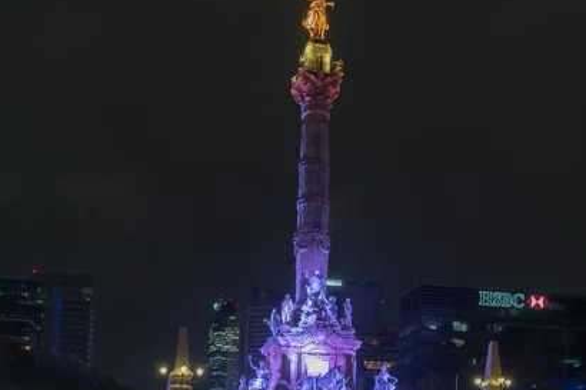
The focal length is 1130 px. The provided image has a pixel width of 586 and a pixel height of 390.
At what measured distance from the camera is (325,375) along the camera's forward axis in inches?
3120

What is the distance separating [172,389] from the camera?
69.3 metres

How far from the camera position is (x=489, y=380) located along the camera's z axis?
7048cm

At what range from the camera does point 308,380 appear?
78.4 m
